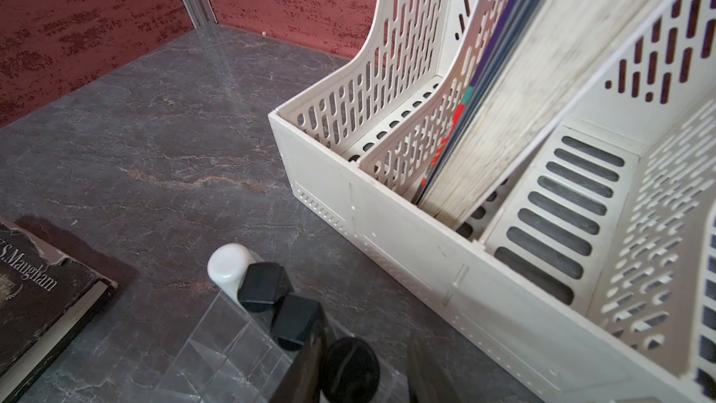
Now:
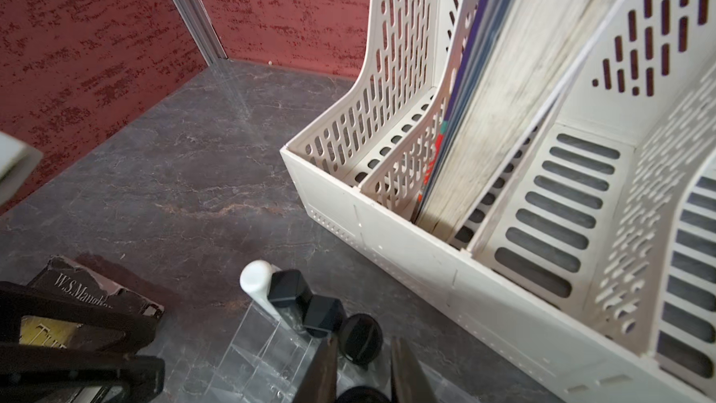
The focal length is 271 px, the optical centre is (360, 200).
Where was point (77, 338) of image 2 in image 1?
[4, 312]
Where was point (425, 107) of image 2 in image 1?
[427, 95]
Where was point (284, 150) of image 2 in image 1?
[273, 115]
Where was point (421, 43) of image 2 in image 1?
[431, 24]
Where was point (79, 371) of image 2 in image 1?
moved
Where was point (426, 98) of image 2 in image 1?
[429, 86]
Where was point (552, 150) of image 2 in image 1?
[557, 152]
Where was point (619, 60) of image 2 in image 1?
[636, 62]
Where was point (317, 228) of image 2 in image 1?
[302, 210]
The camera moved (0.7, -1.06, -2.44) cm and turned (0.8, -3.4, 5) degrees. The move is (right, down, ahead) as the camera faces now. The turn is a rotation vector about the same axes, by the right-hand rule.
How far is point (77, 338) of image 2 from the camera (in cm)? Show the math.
In image 1: (4, 312)
Lens distortion: small, but non-square pixels can throw off triangulation
Estimated depth ≈ 22.4 cm
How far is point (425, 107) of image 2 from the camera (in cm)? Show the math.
In image 1: (427, 95)
Lens distortion: small
With the camera's turn undone = (427, 95) rotated by (-0.8, 3.4, -5) degrees = (434, 92)
Disparity in y = 92 - 107 = -15 px
Pixels from centre = 92 - 200 = -108 px
Depth = (focal length × move down - pixels from centre × move ahead) / disparity = (271 × (-1.06) - (-108) × (-2.44)) / (-15) = (-287.26 - 263.52) / (-15) = -550.78 / (-15) = 36.7 cm
